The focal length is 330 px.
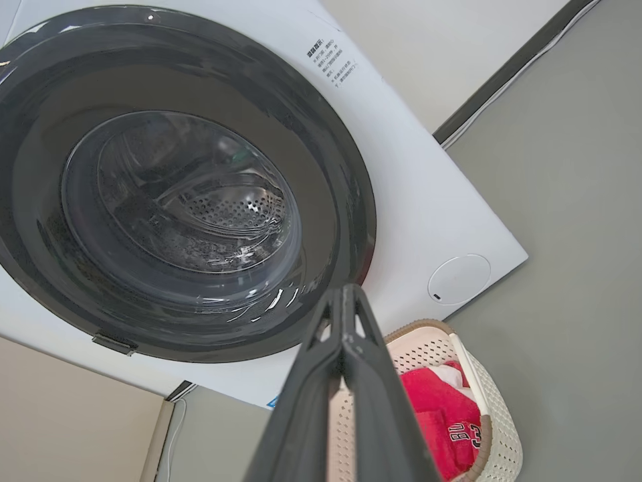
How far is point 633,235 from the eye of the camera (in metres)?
0.48

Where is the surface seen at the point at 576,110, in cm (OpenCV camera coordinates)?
(58.0, -29.8, 72.5)

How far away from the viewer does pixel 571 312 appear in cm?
48.8

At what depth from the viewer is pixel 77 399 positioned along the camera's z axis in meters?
1.40

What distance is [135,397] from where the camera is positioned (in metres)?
1.54

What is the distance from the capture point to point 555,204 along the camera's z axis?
62.8 cm

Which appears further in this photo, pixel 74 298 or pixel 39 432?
pixel 39 432

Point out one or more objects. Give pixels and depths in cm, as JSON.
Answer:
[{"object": "basket", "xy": [500, 429], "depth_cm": 36.6}]

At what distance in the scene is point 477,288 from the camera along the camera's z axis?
2.040ft

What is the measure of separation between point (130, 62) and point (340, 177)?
0.25 metres

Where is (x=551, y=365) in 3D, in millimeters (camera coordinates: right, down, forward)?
(352, 190, 465)

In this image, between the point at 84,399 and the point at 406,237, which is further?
the point at 84,399

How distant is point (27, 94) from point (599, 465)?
2.549 feet

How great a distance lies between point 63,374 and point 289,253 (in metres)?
1.51

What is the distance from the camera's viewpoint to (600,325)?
447 mm

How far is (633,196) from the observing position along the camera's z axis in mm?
517

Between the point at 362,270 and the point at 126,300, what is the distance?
0.38 metres

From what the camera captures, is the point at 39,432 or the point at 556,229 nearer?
the point at 556,229
